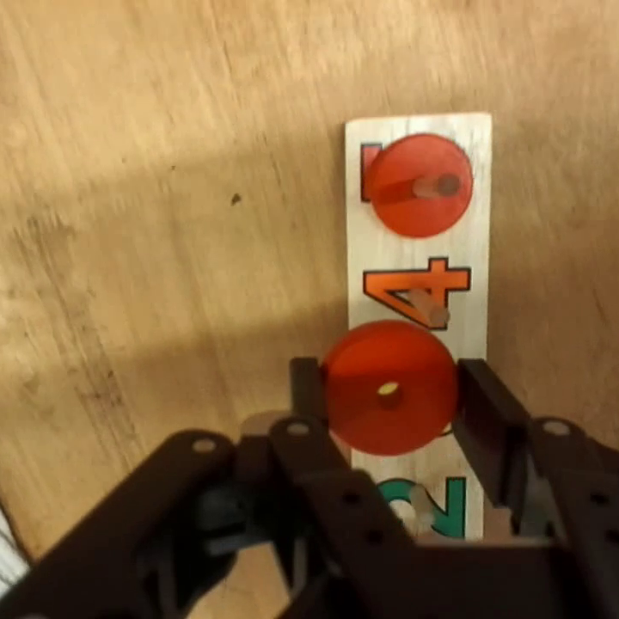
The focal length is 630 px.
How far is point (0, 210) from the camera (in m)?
0.260
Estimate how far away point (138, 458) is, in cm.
27.9
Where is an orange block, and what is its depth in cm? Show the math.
Pixel: (384, 358)
Endpoints: (384, 320), (397, 455)
Apparent size = √((397 − 384)² + (455 − 320)²) = 136 px
Real size ≈ 3.6 cm
Depth = focal length × real size ÷ apparent size = 630 × 3.6 ÷ 136 = 16.7 cm
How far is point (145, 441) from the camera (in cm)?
27.7
